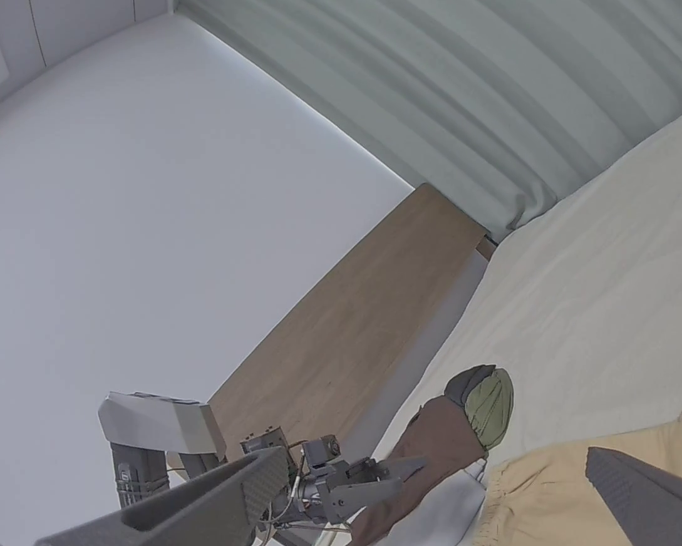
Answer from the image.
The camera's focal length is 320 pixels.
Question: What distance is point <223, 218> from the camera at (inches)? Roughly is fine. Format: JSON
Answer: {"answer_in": 51}

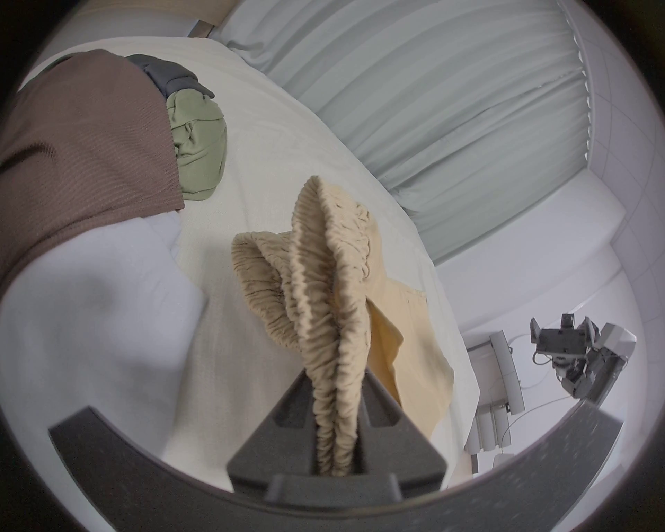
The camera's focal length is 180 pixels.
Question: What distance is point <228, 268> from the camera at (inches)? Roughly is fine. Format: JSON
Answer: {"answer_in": 5}

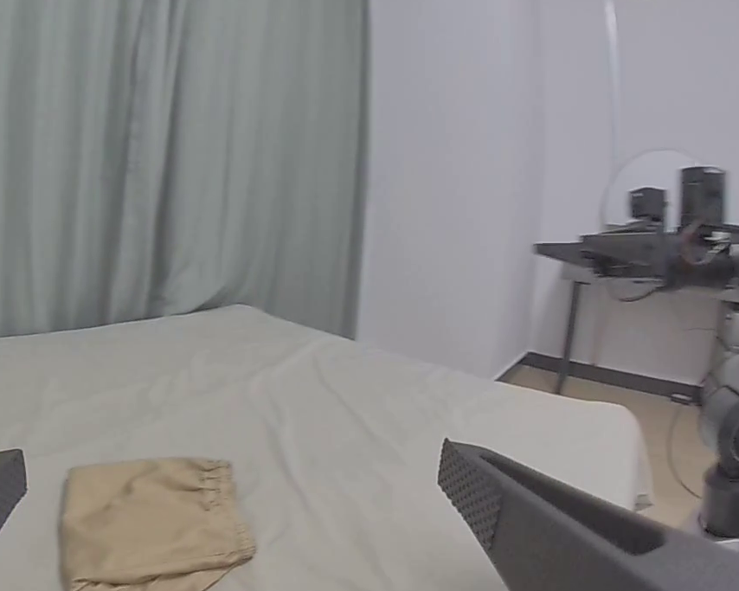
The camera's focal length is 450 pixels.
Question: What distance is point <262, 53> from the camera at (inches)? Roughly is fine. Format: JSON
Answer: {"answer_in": 65}

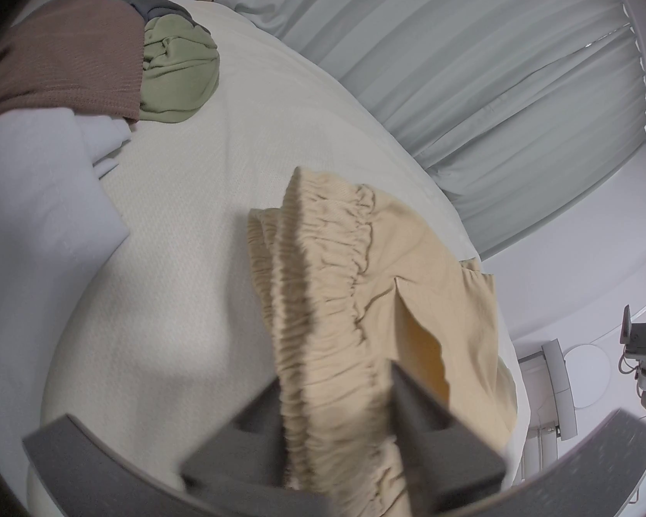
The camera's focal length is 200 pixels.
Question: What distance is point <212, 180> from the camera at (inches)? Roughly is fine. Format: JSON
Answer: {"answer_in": 4}

